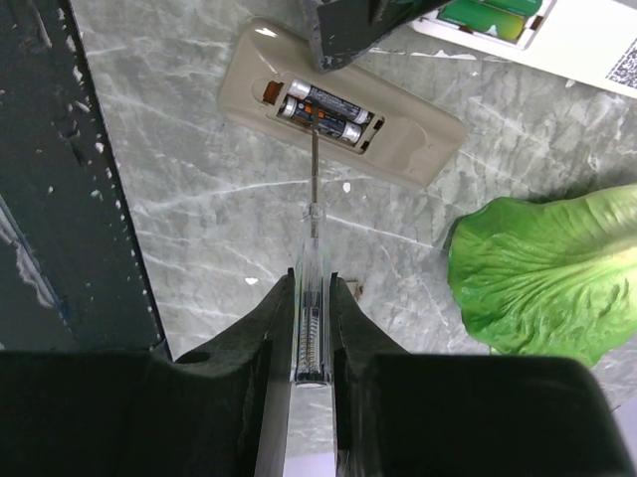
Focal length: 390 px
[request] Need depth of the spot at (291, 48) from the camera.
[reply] 170 millimetres
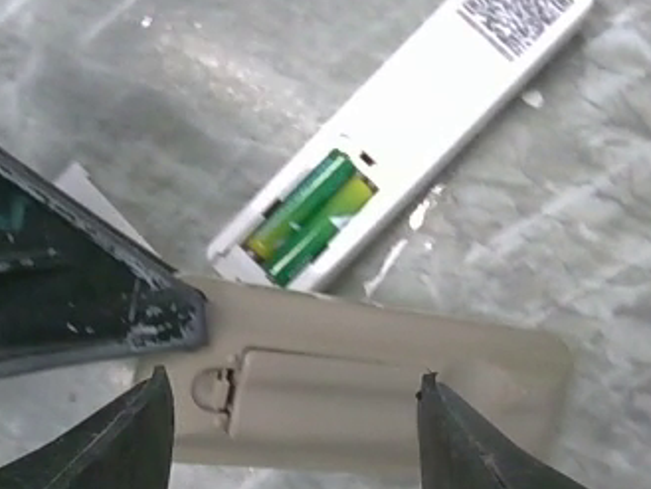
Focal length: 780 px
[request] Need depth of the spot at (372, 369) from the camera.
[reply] 209 millimetres
